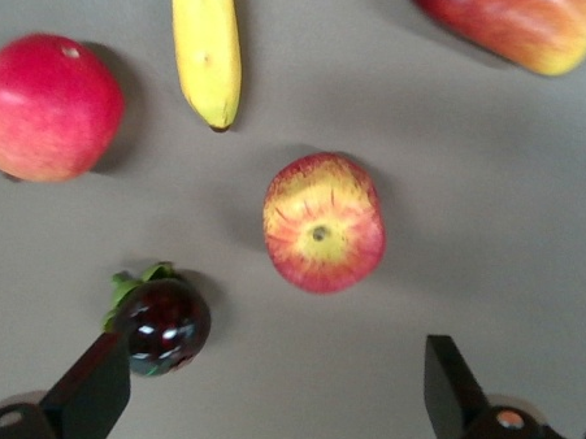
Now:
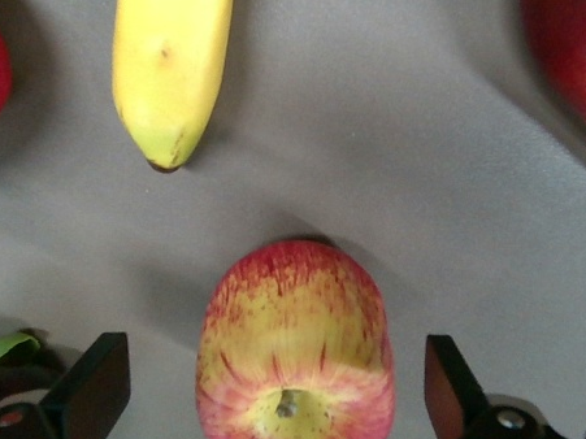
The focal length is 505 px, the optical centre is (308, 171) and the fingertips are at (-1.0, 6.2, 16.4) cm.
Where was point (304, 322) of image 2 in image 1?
[319, 182]
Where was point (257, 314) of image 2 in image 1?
[293, 187]
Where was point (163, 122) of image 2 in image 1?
[214, 98]
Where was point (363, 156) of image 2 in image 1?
[339, 95]
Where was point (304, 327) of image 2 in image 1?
[320, 184]
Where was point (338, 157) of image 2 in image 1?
[324, 100]
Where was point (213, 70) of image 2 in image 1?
[235, 62]
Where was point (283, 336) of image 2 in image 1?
[308, 191]
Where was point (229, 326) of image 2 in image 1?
[278, 196]
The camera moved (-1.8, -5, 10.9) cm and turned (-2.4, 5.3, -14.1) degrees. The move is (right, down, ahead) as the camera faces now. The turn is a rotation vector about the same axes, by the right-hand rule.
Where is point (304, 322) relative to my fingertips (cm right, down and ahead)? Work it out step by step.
Same point in image 1: (319, 182)
Lens distortion: small
Without the rotation = (319, 182) rotated by (2.4, -5.3, 14.1) degrees = (272, 158)
Parallax in y = 158 − 322 = -164 px
Pixels from centre = 158 − 171 = -13 px
Depth = (focal length × move down − pixels from centre × move ahead) ÷ parallax = (505 × (-5) − (-13) × 10.9) ÷ (-164) = (-2525 − (-141.7)) ÷ (-164) = -2383.3 ÷ (-164) = 14.5 cm
Right of the camera = (x − centre x) × depth ÷ focal length = (304 − 308) × 14.5 ÷ 505 = -0.1 cm
Down from the camera = (y − centre y) × depth ÷ focal length = (322 − 171) × 14.5 ÷ 505 = 4.3 cm
From the fingertips = (right, down, depth) − fingertips = (-0.1, 4.3, 14.5) − (-1.0, 6.2, 16.4) = (0.9, -1.9, -1.9) cm
Would the fingertips close on that exact spot? no
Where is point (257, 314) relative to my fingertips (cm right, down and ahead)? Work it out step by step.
Same point in image 1: (293, 187)
Lens distortion: small
Without the rotation = (293, 187) rotated by (2.4, -5.3, 14.1) degrees = (246, 156)
Parallax in y = 156 − 314 = -158 px
Pixels from centre = 156 − 171 = -15 px
Depth = (focal length × move down − pixels from centre × move ahead) ÷ parallax = (505 × (-5) − (-15) × 10.9) ÷ (-158) = (-2525 − (-163.5)) ÷ (-158) = -2361.5 ÷ (-158) = 14.9 cm
Right of the camera = (x − centre x) × depth ÷ focal length = (257 − 308) × 14.9 ÷ 505 = -1.5 cm
Down from the camera = (y − centre y) × depth ÷ focal length = (314 − 171) × 14.9 ÷ 505 = 4.2 cm
From the fingertips = (right, down, depth) − fingertips = (-1.5, 4.2, 14.9) − (-1.0, 6.2, 16.4) = (-0.5, -2.0, -1.5) cm
Would the fingertips close on that exact spot? no
